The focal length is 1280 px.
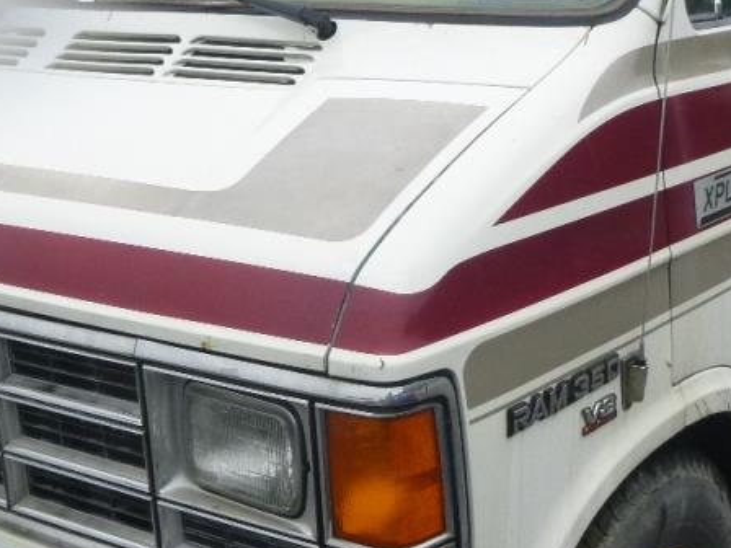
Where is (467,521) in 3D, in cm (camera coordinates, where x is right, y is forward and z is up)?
(15, 193, -37)

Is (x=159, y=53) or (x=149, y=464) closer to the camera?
(x=149, y=464)

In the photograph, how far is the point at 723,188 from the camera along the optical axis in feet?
8.28

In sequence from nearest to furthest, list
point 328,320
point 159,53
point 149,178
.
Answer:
point 328,320, point 149,178, point 159,53

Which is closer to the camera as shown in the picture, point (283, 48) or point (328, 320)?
point (328, 320)

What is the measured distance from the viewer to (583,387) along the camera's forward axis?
2.17 metres

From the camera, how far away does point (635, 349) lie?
7.54 ft

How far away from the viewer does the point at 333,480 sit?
1.88m

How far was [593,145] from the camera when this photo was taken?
2146mm

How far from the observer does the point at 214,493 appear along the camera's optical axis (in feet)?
6.67

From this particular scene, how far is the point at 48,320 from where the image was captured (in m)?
2.10

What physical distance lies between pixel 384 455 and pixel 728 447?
122 cm

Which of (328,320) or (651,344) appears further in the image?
(651,344)

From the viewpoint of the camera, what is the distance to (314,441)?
1.87m

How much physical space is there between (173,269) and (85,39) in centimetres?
94

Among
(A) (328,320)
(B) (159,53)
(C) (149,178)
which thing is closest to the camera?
(A) (328,320)

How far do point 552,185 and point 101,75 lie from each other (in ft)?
3.28

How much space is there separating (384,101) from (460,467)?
678mm

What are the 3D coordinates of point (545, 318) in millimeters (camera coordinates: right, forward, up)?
(291, 2059, -72)

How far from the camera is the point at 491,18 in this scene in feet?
7.86

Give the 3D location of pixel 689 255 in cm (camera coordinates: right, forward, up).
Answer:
(62, 244, 4)

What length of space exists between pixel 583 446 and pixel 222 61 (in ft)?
3.30

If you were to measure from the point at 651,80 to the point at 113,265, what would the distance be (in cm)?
102
